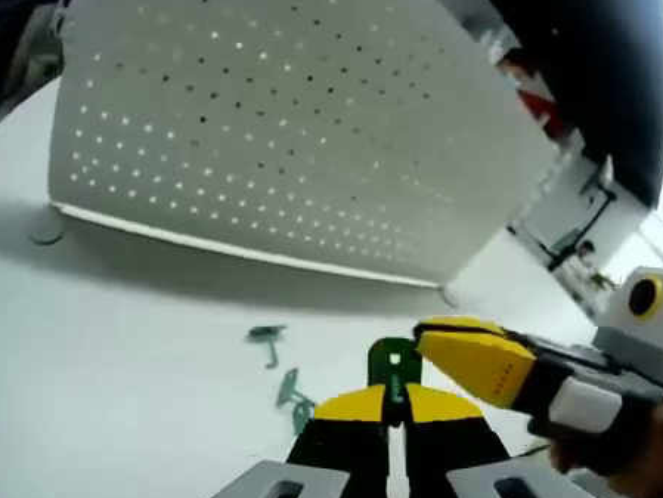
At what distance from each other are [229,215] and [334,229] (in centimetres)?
14.4

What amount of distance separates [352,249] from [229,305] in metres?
0.204

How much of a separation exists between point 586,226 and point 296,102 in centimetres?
219.8

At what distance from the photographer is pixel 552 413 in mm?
94

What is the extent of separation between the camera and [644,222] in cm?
317.8

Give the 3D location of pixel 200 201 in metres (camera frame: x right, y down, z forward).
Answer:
(-0.149, -0.051, 0.329)

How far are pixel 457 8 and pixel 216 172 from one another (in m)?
3.308

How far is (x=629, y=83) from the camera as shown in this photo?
1788 mm

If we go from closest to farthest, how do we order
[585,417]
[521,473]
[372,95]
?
[521,473] < [585,417] < [372,95]

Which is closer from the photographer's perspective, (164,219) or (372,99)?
(372,99)

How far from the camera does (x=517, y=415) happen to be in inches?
16.03

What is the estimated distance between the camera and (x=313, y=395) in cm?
29.6

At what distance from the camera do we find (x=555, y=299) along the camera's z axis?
1.205 metres

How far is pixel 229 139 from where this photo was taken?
292 millimetres

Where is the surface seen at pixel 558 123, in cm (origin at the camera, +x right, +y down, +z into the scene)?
(314.3, -180.4, 332.6)

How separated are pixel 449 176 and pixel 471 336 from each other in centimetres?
35.0

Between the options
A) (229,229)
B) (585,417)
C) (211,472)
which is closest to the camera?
(585,417)

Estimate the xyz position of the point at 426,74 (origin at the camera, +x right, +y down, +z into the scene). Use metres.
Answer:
(0.097, -0.193, 0.298)

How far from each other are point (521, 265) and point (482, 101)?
1235mm

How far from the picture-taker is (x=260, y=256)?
1.377 ft

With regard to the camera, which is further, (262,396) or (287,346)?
(287,346)

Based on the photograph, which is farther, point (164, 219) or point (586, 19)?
point (586, 19)

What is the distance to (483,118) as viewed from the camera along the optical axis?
1.187 ft
